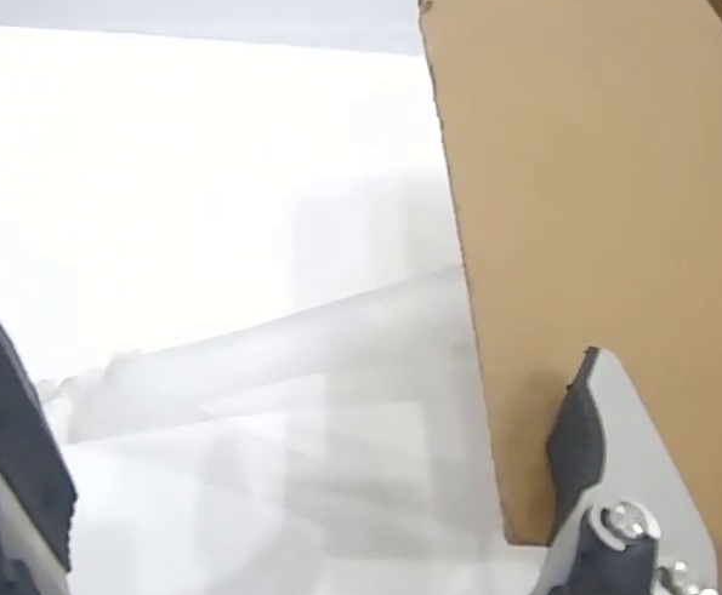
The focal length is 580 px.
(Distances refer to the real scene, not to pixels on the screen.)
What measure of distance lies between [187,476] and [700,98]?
24.2 centimetres

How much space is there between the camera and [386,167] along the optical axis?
0.38m

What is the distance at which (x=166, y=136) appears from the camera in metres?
0.35

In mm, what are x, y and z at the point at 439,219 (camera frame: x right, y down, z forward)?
(48, -48, 368)

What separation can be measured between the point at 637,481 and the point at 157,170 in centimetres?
31.3

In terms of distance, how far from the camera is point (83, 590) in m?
0.21

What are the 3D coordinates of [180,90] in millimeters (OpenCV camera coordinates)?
(-120, -140, 380)

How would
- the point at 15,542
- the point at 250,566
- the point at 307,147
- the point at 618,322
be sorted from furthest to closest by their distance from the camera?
the point at 307,147 > the point at 250,566 > the point at 618,322 > the point at 15,542

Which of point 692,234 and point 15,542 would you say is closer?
point 15,542

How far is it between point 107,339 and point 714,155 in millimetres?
256

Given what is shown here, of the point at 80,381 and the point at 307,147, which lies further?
the point at 307,147

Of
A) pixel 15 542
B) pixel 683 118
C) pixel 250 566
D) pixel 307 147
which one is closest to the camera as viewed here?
pixel 15 542

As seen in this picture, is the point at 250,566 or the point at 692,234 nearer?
the point at 692,234

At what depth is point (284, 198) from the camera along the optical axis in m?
0.35

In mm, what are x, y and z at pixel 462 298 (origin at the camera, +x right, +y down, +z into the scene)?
(57, 1, 339)

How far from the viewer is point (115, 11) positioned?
1.37 m

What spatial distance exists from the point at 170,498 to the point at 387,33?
151.7 cm

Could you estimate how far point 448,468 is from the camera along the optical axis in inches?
11.12

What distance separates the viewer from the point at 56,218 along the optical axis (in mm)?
304

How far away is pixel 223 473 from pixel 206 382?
0.150ft

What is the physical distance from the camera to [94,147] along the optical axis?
0.34 meters

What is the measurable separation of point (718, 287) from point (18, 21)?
5.221ft

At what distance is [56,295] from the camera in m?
0.28
